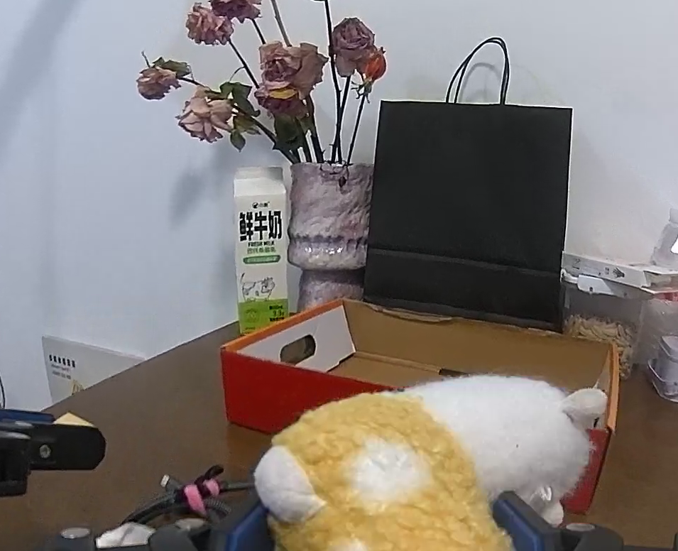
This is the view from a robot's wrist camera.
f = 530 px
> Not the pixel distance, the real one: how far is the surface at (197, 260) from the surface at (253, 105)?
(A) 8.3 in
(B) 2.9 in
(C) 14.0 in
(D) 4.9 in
(C)
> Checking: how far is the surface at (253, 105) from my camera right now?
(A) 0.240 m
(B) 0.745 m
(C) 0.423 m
(B)
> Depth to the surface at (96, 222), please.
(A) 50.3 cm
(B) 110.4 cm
(B)
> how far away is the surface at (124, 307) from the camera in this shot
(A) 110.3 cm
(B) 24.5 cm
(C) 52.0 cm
(A)
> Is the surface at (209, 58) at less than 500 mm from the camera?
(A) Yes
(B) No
(B)
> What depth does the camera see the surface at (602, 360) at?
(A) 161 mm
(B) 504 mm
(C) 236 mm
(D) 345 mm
(B)
